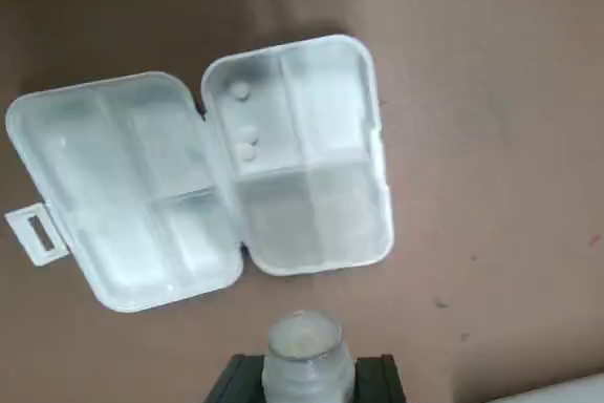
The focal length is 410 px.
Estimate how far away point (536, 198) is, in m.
0.234
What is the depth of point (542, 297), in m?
0.268
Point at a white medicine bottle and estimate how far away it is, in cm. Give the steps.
Position in the image: (308, 365)
Opposite edges: (265, 394), (351, 394)
Size in pixels = 351 − 265 = 86 px
True size ≈ 2.6 cm
Depth = focal length × true size / size in pixels = 410 × 2.6 / 86 = 12.4 cm
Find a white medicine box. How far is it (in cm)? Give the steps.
Position in the image: (157, 190)
Opposite edges: (6, 217), (381, 144)
Size in pixels = √((381 − 6)² + (217 − 144)²) = 382 px
True size ≈ 16.3 cm
Depth = focal length × true size / size in pixels = 410 × 16.3 / 382 = 17.5 cm
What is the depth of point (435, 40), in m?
0.189
